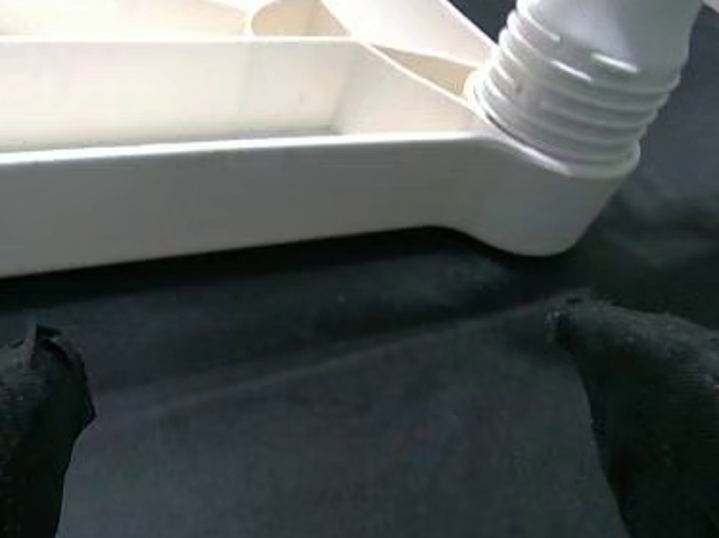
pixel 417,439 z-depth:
187 mm
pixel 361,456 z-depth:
178 mm
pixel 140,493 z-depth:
153 mm
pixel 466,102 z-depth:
236 mm
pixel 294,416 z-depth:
180 mm
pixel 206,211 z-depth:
191 mm
